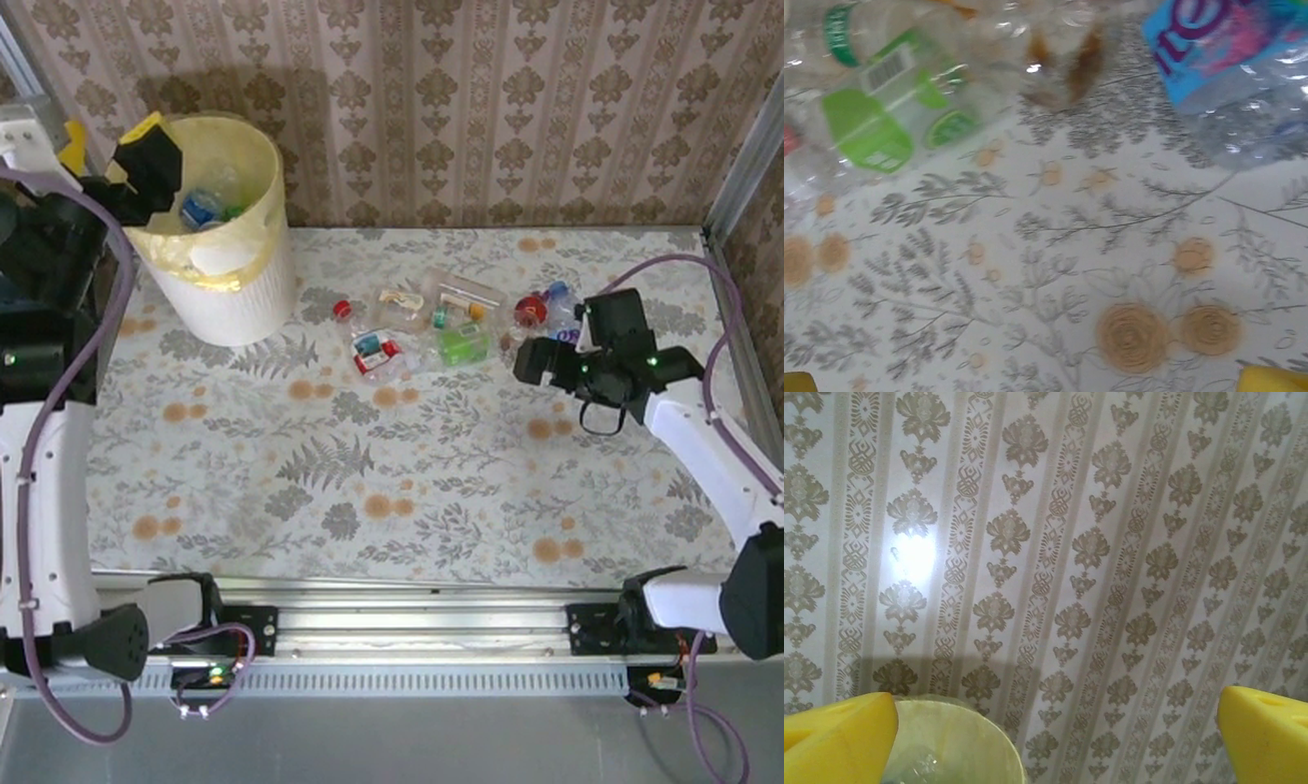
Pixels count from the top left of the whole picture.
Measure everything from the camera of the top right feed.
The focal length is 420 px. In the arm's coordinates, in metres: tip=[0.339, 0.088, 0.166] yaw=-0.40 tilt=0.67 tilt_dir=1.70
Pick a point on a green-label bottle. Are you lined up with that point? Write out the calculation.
Green-label bottle: pixel (896, 107)
Spot straight below the gripper: (1126, 326)
Gap right in the image: about -0.110 m
Gap up in the image: about 0.123 m
Image right, in the arm's axes = (cos(yaw), sin(yaw)) = (cos(-0.40), sin(-0.40)) = (0.921, -0.389)
Image up, in the arm's axes = (-sin(yaw), cos(yaw)) = (0.389, 0.921)
Move = gap right * image right + gap up * image up = -0.110 * (0.921, -0.389) + 0.123 * (0.389, 0.921) = (-0.053, 0.156) m
Goal = tip + move = (0.339, 0.088) + (-0.053, 0.156) = (0.286, 0.244) m
Length of the move = sqrt((-0.053)^2 + 0.156^2) = 0.165 m
Lined up (within 0.02 m)? 0.165 >= 0.02, so no
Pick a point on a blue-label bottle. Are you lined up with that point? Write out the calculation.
Blue-label bottle: pixel (1245, 37)
Spot straight below the gripper: (1126, 326)
Gap right in the image: about 0.064 m
Gap up in the image: about 0.125 m
Image right, in the arm's axes = (cos(yaw), sin(yaw)) = (cos(-0.40), sin(-0.40)) = (0.921, -0.389)
Image up, in the arm's axes = (-sin(yaw), cos(yaw)) = (0.389, 0.921)
Move = gap right * image right + gap up * image up = 0.064 * (0.921, -0.389) + 0.125 * (0.389, 0.921) = (0.108, 0.090) m
Goal = tip + move = (0.339, 0.088) + (0.108, 0.090) = (0.447, 0.178) m
Length of the move = sqrt(0.108^2 + 0.090^2) = 0.141 m
Lined up (within 0.02 m)? 0.141 >= 0.02, so no
